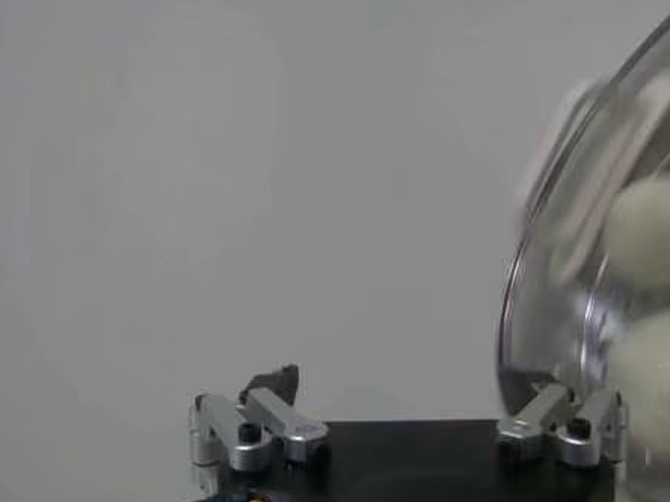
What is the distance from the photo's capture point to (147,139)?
0.58 metres

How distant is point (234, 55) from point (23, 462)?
1.789ft

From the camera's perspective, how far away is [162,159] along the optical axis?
0.58 m

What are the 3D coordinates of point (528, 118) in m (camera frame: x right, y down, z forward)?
(0.222, -0.152, 0.554)

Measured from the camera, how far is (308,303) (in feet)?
1.91

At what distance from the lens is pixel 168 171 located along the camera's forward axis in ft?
1.90

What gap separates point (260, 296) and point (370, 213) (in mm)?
161

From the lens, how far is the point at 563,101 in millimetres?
550

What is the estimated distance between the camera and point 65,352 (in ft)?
1.99

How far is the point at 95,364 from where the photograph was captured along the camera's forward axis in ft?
1.99

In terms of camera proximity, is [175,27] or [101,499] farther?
[101,499]

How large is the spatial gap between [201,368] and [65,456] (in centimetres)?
20.5

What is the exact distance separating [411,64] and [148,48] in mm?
292

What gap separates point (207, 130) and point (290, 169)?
102 millimetres

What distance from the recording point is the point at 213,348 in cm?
59.0

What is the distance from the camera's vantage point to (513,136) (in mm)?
557

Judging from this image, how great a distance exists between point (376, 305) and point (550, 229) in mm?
247

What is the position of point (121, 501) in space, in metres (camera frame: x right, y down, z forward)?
(-0.254, 0.298, 0.603)

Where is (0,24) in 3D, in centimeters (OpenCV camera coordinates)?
(-36.6, -24.8, 57.3)
